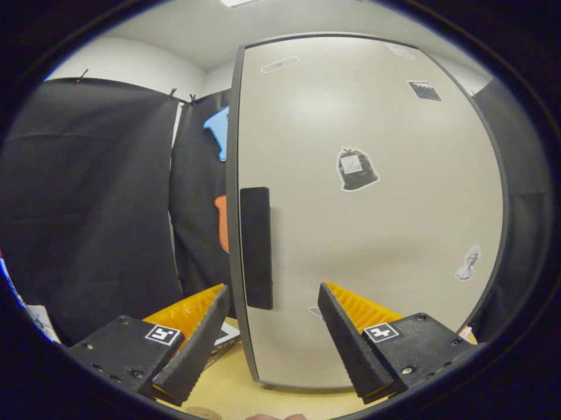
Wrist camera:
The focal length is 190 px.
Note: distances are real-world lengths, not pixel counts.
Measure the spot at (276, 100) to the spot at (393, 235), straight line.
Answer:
22.4 centimetres.
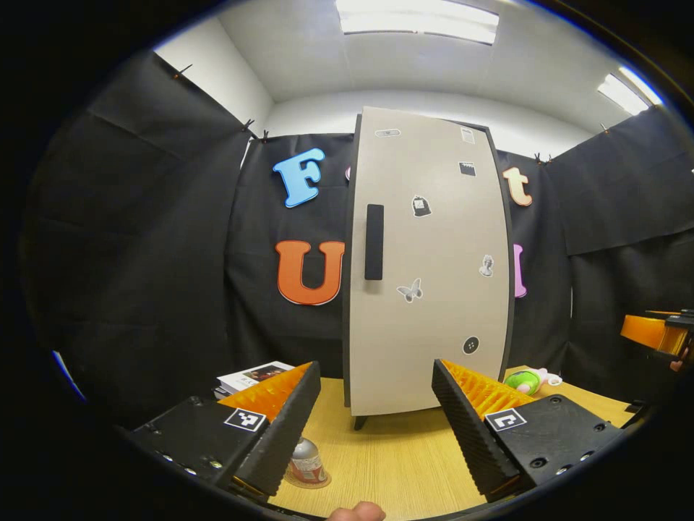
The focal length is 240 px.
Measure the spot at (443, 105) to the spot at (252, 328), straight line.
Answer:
187.7 centimetres.
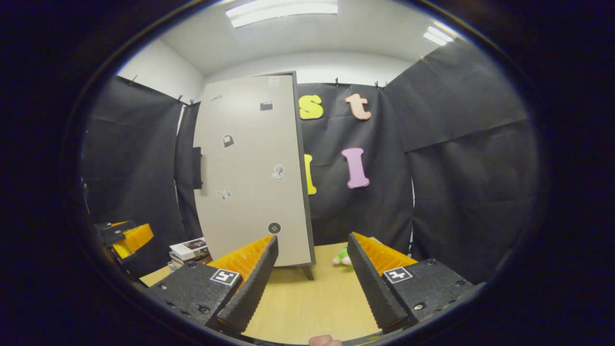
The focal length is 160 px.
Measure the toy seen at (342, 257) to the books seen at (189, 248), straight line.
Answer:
72.8 centimetres.
